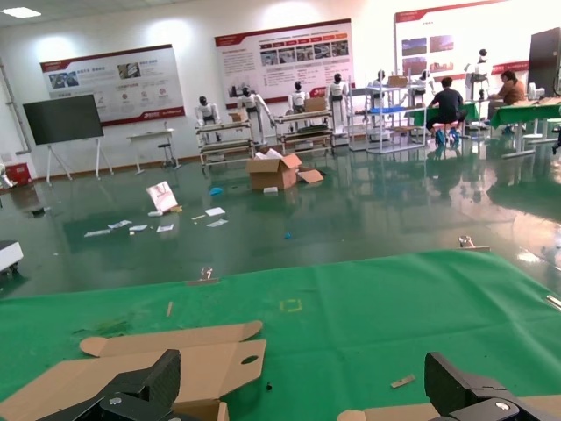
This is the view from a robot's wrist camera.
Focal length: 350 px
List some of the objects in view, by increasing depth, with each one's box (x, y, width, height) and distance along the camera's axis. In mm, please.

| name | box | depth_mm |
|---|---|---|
| open brown cardboard box | [0, 321, 266, 100] | 481 |
| white paper bag | [146, 182, 32, 30] | 4021 |
| white paper sheet | [205, 207, 20, 10] | 4151 |
| open brown cardboard box | [246, 153, 56, 37] | 4294 |
| humanoid robot | [465, 49, 27, 51] | 5785 |
| red and white poster | [395, 0, 159, 79] | 5801 |
| black display screen | [24, 95, 79, 51] | 5865 |
| red and white poster | [40, 45, 145, 81] | 6089 |
| red and white poster | [215, 19, 138, 85] | 6384 |
| humanoid robot | [195, 96, 26, 48] | 6452 |
| white desk | [127, 129, 54, 46] | 6523 |
| humanoid robot | [325, 73, 23, 62] | 6613 |
| humanoid robot | [288, 82, 22, 49] | 6653 |
| humanoid robot | [238, 87, 37, 58] | 6677 |

